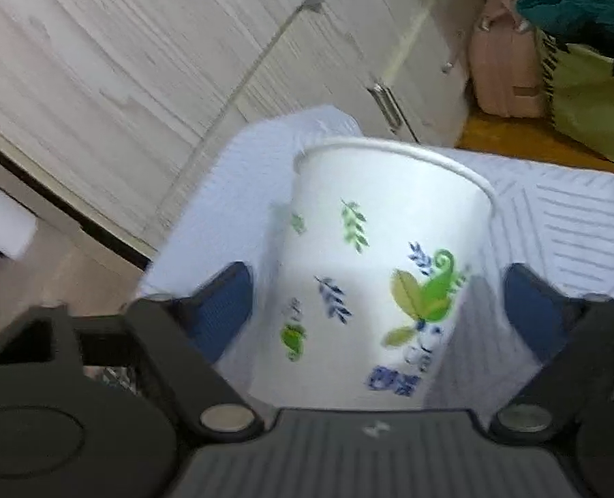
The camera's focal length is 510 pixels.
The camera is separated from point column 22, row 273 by 0.496 m.
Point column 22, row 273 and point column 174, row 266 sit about 0.343 m from each other.
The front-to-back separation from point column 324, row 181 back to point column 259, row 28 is 0.378 m.
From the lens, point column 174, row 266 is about 0.257 m away.
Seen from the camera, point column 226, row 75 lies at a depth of 0.503 m.
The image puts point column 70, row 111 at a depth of 0.390 m.
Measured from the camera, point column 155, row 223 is 0.497 m away.
